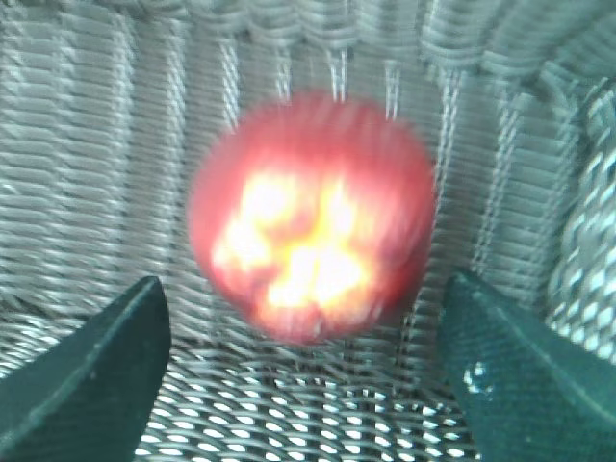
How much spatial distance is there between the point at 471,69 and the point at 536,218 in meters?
0.056

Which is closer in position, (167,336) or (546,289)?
(167,336)

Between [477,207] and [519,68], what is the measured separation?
0.047m

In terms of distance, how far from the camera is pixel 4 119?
0.180 metres

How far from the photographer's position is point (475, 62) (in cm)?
15.6

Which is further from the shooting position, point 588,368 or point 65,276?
point 65,276

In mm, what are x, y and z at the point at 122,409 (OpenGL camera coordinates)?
(-35, -36, -88)

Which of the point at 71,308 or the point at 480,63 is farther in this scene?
the point at 71,308

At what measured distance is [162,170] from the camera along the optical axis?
0.579 ft

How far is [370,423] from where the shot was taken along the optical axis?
179mm

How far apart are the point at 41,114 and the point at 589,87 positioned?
0.633 ft

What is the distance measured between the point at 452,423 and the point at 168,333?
11.7 cm

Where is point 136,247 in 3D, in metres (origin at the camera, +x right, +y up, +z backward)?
(-0.067, -0.013, -0.182)

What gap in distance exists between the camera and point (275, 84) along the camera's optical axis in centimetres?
16.7

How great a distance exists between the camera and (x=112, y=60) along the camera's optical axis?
172 millimetres

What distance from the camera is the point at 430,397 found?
17.8 cm

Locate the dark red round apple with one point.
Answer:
(314, 213)

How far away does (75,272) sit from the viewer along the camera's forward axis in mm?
186
